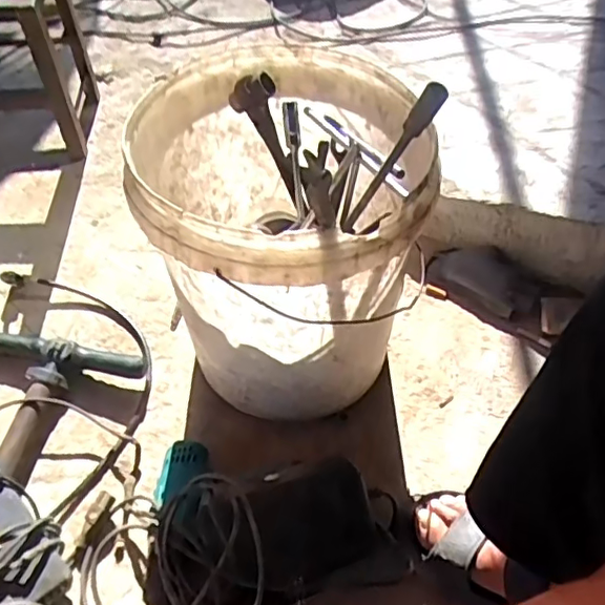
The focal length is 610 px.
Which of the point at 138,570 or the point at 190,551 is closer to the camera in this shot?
the point at 190,551

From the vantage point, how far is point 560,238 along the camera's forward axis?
0.841m

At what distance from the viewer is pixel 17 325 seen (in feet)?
2.934

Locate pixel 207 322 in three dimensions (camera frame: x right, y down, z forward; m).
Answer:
(-0.102, 0.022, 0.658)

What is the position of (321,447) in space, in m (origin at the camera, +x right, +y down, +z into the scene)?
(0.024, 0.181, 0.763)

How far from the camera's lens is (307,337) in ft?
2.061

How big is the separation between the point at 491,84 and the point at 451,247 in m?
0.307

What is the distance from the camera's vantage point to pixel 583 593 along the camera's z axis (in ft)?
1.184

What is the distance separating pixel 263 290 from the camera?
0.548 meters

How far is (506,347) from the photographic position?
0.843m

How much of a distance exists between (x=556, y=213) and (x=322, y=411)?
0.422 meters

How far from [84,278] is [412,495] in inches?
22.94

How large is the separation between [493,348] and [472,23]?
824mm

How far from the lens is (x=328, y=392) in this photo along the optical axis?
0.727 metres

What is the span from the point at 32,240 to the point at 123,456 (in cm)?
44.3

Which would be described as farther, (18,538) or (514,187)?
(514,187)

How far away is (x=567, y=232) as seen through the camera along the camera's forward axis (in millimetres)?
831

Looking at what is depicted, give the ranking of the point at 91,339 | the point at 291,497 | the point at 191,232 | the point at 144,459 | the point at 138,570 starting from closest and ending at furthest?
the point at 191,232, the point at 291,497, the point at 138,570, the point at 144,459, the point at 91,339

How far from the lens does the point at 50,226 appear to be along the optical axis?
103.7 centimetres

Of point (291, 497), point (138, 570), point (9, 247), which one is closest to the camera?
point (291, 497)

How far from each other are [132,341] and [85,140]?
1.605 ft

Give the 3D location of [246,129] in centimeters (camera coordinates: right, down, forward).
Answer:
(-7.0, -21.7, 76.9)

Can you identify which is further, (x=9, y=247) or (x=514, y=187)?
(x=9, y=247)
